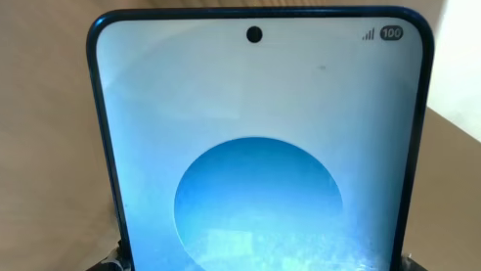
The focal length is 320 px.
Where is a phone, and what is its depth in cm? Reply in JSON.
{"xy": [261, 101], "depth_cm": 7.4}
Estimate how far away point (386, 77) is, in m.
0.071
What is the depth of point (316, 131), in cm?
7.6
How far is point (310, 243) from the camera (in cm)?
8.6
